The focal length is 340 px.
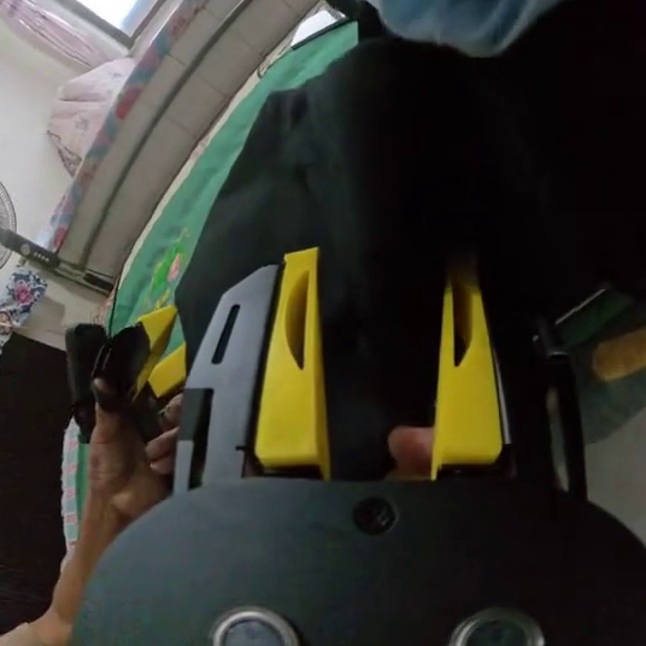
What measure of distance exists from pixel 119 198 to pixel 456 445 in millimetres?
1869

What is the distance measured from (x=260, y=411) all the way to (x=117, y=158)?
1.750 m

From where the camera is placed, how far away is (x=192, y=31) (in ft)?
3.280

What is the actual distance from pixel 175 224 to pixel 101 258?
127.5 centimetres

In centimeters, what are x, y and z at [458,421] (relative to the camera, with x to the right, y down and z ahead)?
(2.8, 2.2, 6.8)

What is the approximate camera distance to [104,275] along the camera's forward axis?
1589 millimetres

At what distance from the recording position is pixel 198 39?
1.028 meters

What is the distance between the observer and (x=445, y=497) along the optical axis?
51 mm

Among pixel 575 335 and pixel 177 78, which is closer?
pixel 575 335

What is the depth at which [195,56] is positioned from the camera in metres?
1.081

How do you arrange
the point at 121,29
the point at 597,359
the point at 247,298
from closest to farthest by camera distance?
the point at 247,298, the point at 597,359, the point at 121,29

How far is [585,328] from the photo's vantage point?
0.143 metres

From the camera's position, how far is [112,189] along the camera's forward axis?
1442 millimetres

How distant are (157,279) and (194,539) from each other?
80.5cm

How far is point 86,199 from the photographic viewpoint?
56.37 inches

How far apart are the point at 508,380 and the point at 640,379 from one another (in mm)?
130

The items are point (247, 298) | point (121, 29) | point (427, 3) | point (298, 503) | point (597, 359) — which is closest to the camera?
point (427, 3)

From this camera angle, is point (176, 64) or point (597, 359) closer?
point (597, 359)

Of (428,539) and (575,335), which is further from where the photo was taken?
(575,335)

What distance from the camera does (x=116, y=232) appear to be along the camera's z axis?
1.613 meters

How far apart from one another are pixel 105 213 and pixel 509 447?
194.2 cm

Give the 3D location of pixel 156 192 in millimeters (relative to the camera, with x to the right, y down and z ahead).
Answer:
(-849, -602, 1520)

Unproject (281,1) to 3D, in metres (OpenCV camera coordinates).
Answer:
(-0.232, -1.242, 0.969)
